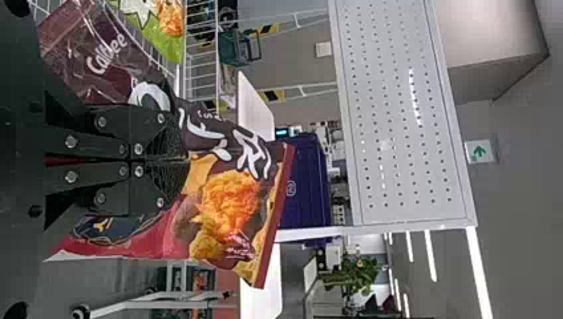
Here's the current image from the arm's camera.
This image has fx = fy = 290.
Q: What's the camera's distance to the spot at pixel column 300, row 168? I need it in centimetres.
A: 138.4 centimetres
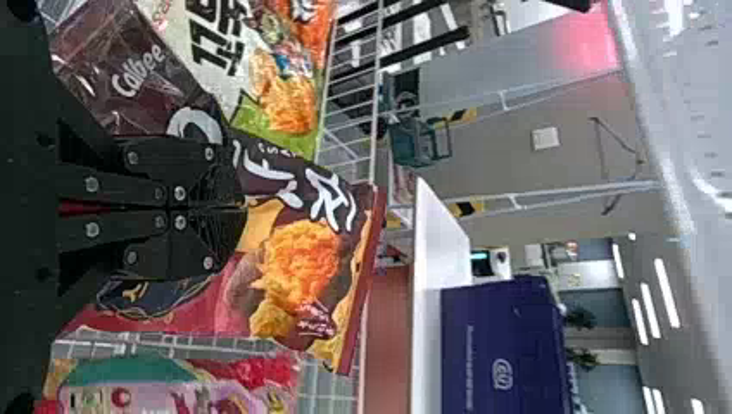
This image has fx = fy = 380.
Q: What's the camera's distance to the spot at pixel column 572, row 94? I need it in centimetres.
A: 210.7 centimetres
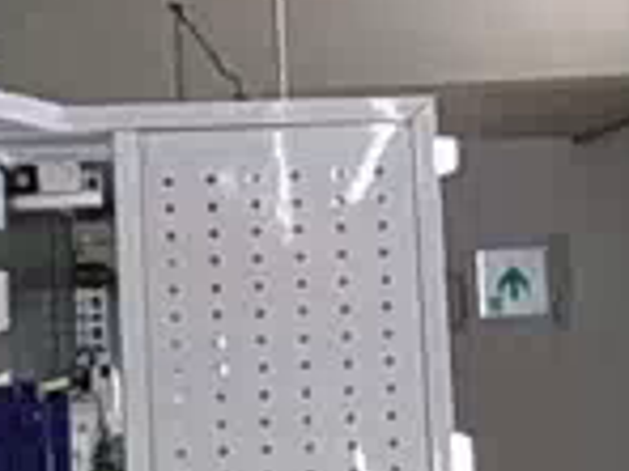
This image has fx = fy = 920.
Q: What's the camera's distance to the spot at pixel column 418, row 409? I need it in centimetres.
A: 56.1 centimetres
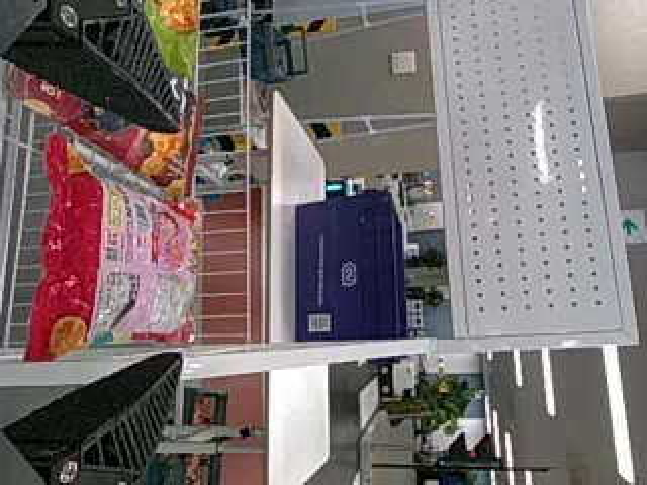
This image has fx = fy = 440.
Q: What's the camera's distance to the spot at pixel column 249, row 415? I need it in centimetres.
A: 202.3 centimetres
